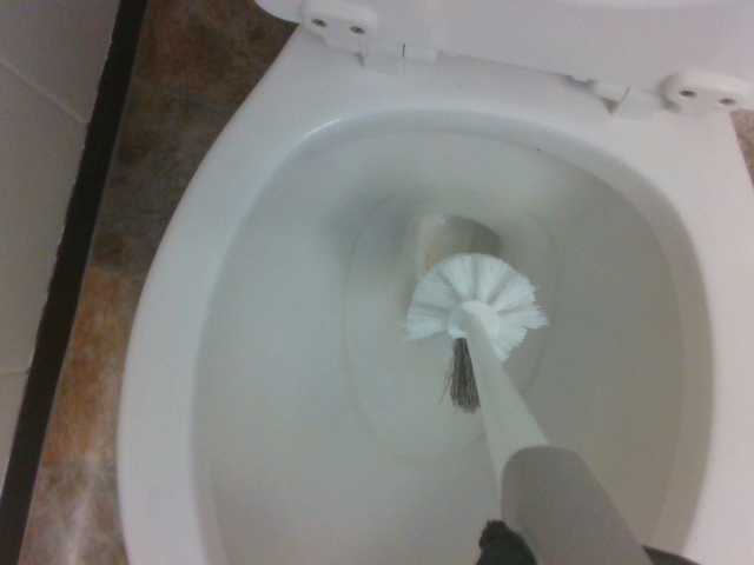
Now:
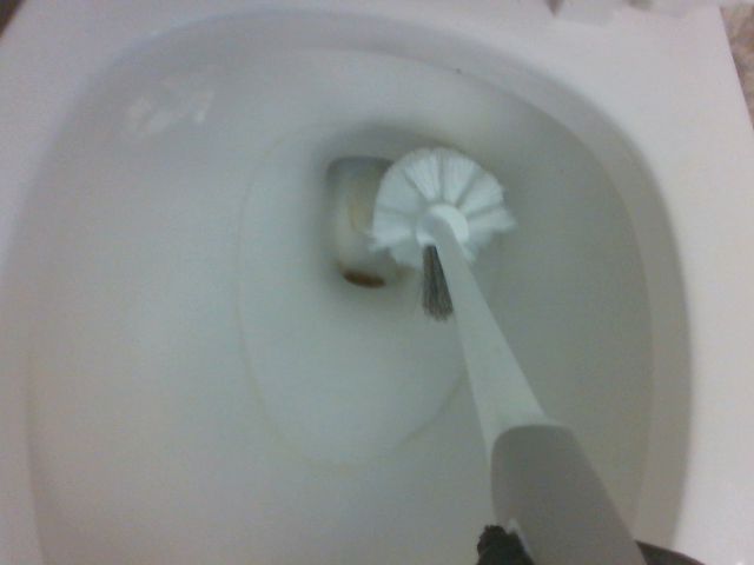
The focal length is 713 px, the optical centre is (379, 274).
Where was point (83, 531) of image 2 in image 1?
[243, 484]
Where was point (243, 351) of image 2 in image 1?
[349, 362]
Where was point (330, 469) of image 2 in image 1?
[418, 461]
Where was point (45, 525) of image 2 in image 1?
[222, 473]
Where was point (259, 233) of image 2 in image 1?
[364, 269]
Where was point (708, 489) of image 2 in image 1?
[730, 449]
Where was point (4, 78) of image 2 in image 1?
[227, 143]
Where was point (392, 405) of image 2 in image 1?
[468, 413]
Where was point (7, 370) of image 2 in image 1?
[210, 350]
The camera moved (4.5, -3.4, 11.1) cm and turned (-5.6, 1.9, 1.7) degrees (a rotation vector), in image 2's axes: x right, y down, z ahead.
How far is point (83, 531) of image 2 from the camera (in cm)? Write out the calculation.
In image 1: (243, 484)
Lens distortion: small
Without the rotation = (243, 484) rotated by (5.6, -1.9, -1.7) degrees = (227, 415)
Disparity in x = 227 − 83 = 144 px
Pixels from centre = 227 − 379 = -152 px
Depth = (focal length × move right − pixels from centre × move ahead) / disparity = (713 × 4.5 − (-152) × 11.1) / 144 = (3208.5 − (-1687.2)) / 144 = 4895.7 / 144 = 34.0 cm
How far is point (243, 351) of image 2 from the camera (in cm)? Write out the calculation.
In image 1: (349, 362)
Lens distortion: small
Without the rotation = (349, 362) rotated by (5.6, -1.9, -1.7) degrees = (327, 293)
Disparity in x = 327 − 243 = 84 px
Pixels from centre = 327 − 379 = -52 px
Depth = (focal length × move right − pixels from centre × move ahead) / disparity = (713 × 4.5 − (-52) × 11.1) / 84 = (3208.5 − (-577.2)) / 84 = 3785.7 / 84 = 45.1 cm
